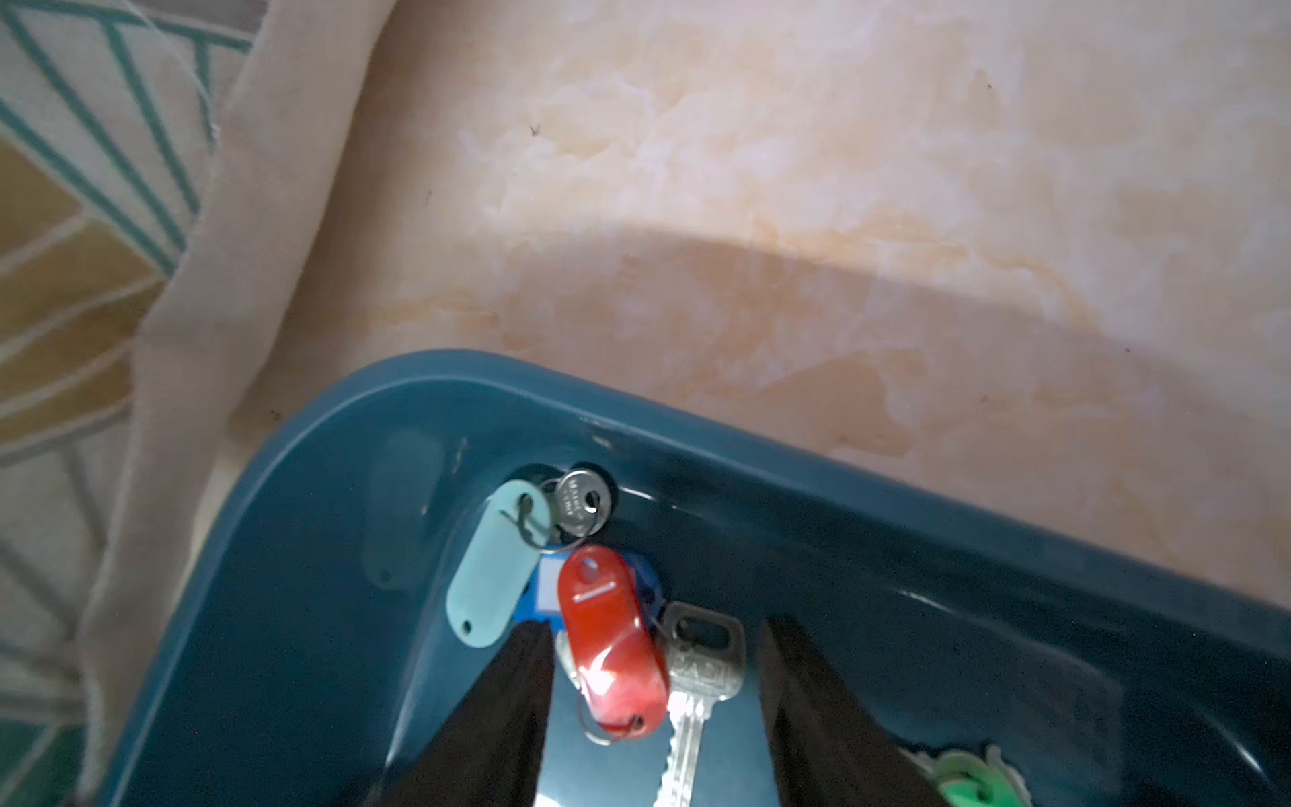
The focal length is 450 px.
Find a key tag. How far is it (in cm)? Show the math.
Position in the image: (620, 668)
Endpoints: (570, 651), (649, 633)
Size in the image = sqrt((649 - 570)^2 + (651 - 633)^2) = 81 px
True size ≈ 2.2 cm
Depth = focal length * true size / size in the image = 450 * 2.2 / 81 = 12.2 cm
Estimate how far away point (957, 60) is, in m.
0.147
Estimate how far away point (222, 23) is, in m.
0.098
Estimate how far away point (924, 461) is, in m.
0.128
